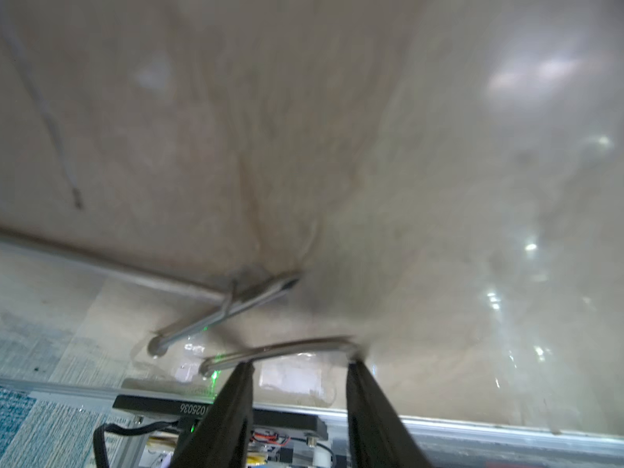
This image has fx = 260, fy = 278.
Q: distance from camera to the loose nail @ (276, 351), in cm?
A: 8.7 cm.
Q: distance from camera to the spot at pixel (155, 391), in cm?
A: 20.5 cm.
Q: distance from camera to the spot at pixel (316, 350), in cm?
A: 8.2 cm.
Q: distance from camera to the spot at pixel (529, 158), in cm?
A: 2.9 cm.
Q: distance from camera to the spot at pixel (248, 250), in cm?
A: 4.6 cm.
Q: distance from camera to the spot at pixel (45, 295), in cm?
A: 7.3 cm.
